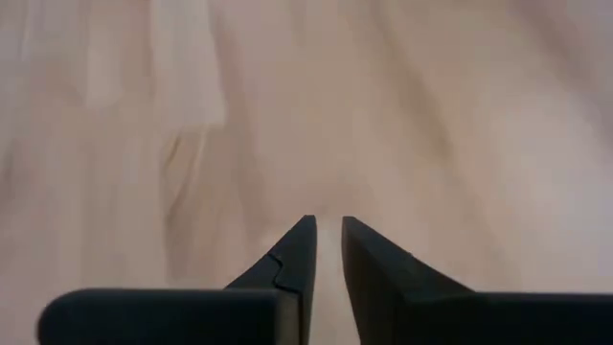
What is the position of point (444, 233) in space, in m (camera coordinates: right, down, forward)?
(0.085, 0.035, 0.186)

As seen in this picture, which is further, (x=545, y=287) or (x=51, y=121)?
(x=51, y=121)

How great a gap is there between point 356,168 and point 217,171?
0.293ft

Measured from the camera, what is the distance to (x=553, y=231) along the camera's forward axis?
0.190 m

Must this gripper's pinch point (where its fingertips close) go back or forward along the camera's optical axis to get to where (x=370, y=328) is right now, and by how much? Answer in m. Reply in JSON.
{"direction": "back", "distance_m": 0.034}

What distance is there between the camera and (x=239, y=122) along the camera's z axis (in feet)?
0.701

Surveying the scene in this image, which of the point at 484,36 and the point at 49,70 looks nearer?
the point at 49,70

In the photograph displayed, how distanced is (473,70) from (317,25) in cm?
13.2

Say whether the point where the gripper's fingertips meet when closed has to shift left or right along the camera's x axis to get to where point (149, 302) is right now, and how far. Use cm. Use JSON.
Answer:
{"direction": "left", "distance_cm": 2.8}

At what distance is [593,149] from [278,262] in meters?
0.261

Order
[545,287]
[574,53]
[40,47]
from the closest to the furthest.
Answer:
[545,287]
[40,47]
[574,53]

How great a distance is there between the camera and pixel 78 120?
208 millimetres

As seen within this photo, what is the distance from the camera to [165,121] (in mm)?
211

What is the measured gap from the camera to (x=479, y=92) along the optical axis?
23.6 centimetres

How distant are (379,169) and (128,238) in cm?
15.7

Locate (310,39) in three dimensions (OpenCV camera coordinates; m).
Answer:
(0.005, -0.110, 0.251)

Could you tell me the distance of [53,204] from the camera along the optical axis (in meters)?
0.182

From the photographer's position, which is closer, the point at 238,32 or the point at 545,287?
the point at 545,287

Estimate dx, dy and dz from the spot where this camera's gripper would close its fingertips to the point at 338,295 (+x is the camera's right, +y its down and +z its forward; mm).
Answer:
(8, 47, 59)

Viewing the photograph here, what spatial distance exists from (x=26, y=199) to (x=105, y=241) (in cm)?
5.9

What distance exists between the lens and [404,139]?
21.4 cm

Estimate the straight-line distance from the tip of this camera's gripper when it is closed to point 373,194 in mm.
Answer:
92

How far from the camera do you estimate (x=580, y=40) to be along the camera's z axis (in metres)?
0.266

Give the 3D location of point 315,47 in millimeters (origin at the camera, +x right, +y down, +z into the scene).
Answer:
(9, -102, 247)

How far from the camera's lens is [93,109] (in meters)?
0.212

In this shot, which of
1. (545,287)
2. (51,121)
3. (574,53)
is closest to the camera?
(545,287)

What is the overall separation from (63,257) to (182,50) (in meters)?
0.163
